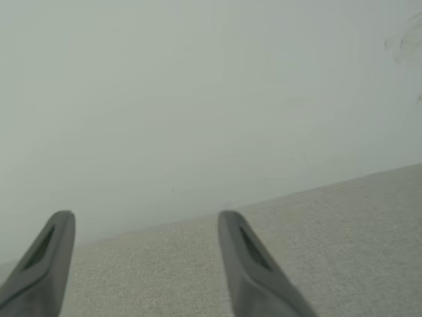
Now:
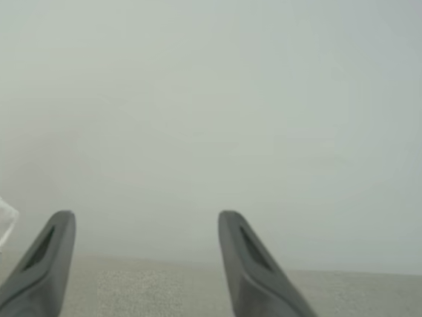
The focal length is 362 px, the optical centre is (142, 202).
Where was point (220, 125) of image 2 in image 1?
[196, 99]
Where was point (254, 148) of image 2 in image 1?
[230, 109]
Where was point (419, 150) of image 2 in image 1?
[367, 68]
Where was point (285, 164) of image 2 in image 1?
[259, 114]
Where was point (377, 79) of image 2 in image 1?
[311, 22]
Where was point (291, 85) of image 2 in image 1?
[243, 50]
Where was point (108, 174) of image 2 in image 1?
[119, 166]
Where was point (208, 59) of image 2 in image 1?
[169, 50]
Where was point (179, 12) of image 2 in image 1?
[135, 20]
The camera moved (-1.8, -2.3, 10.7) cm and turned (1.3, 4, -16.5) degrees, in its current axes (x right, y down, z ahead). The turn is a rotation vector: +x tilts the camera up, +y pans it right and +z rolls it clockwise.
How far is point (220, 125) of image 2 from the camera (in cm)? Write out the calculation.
Same point in image 1: (196, 99)
Lens distortion: small
Without the rotation = (196, 99) rotated by (-1.3, -4, 16.5) degrees = (196, 124)
Parallax in x = 196 - 220 = -24 px
Pixels from centre = 196 - 142 = 54 px
Depth = (focal length * move right - pixels from centre * move ahead) / parallax = (362 * (-1.8) - 54 * 10.7) / (-24) = (-651.6 - 577.8) / (-24) = -1229.4 / (-24) = 51.2 cm
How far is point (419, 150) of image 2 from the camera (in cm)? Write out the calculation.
Same point in image 1: (367, 68)
Lens distortion: too large to triangulate
Depth: about 47.2 cm
